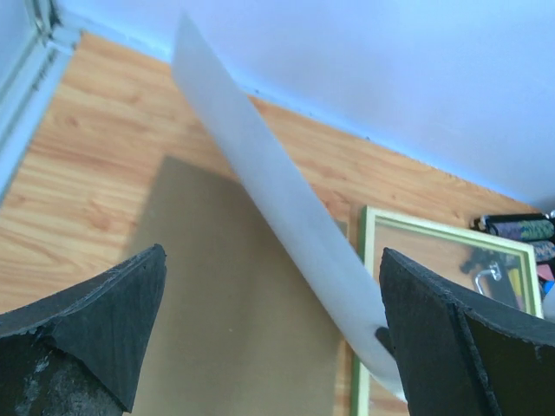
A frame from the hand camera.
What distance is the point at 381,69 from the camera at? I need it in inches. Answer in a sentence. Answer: The point at 381,69 has a depth from the camera of 22.0 inches.
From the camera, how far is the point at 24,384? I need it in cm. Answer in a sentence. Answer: In camera coordinates, the point at 24,384 has a depth of 6.4 centimeters.
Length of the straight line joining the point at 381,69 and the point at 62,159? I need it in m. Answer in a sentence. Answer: Measured point to point, the point at 381,69 and the point at 62,159 are 0.460 meters apart.
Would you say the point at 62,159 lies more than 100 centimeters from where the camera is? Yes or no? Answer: no
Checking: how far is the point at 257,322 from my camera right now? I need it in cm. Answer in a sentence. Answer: From the lens, the point at 257,322 is about 48.2 centimeters away.
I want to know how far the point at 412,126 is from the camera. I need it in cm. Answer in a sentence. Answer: The point at 412,126 appears at a camera distance of 66.4 centimeters.
